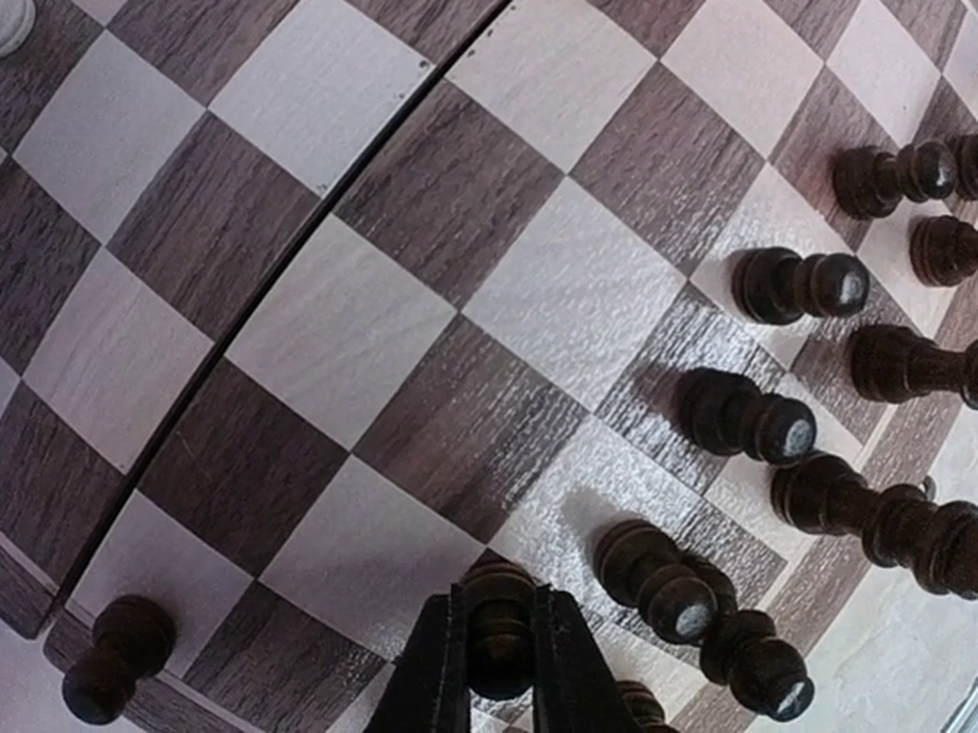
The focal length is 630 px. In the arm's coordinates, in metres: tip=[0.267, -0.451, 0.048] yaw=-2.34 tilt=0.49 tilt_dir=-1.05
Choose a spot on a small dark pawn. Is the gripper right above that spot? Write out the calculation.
Small dark pawn: pixel (726, 414)
Going straight down, the gripper lands at: (497, 618)
Gap right in the image ~ 0.042 m
Gap up in the image ~ 0.032 m
Image right, in the arm's axes = (cos(yaw), sin(yaw)) = (cos(-2.34), sin(-2.34)) = (-0.696, -0.718)
Image up, in the arm's axes = (-sin(yaw), cos(yaw)) = (0.718, -0.696)
Move = gap right * image right + gap up * image up = 0.042 * (-0.696, -0.718) + 0.032 * (0.718, -0.696) = (-0.006, -0.052) m
New position = tip + move = (0.267, -0.451) + (-0.006, -0.052) = (0.261, -0.503) m
Length of the move = sqrt((-0.006)**2 + (-0.052)**2) = 0.052 m
Lined up (within 0.02 m)? 0.052 >= 0.02, so no
